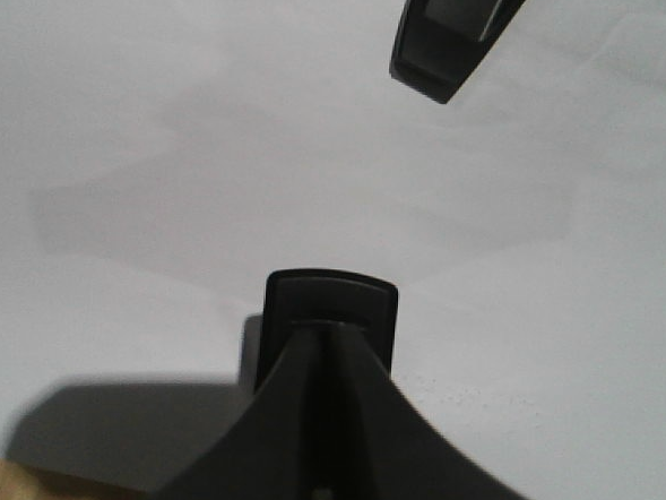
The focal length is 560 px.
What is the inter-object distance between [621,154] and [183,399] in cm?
20.7

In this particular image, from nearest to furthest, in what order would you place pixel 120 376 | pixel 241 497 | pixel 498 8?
1. pixel 241 497
2. pixel 498 8
3. pixel 120 376

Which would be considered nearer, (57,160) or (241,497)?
(241,497)

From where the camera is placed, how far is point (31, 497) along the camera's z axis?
0.639ft

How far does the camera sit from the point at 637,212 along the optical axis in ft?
0.792

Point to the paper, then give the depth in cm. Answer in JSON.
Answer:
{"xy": [202, 148], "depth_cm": 23.4}

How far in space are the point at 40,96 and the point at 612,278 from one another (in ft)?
0.824

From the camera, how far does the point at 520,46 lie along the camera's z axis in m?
0.249

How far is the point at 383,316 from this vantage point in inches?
5.04

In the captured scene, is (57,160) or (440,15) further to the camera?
(57,160)

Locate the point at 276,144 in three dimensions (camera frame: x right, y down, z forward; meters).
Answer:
(-0.024, -0.045, 0.238)

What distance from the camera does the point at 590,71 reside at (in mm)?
240

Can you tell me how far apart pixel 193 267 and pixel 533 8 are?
0.189 metres

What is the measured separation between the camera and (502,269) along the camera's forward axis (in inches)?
9.05

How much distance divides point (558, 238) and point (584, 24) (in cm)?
9.3

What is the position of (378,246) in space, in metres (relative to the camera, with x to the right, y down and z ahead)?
(0.018, -0.002, 0.228)

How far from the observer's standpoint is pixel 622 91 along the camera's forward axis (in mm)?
240

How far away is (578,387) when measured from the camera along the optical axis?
219 mm
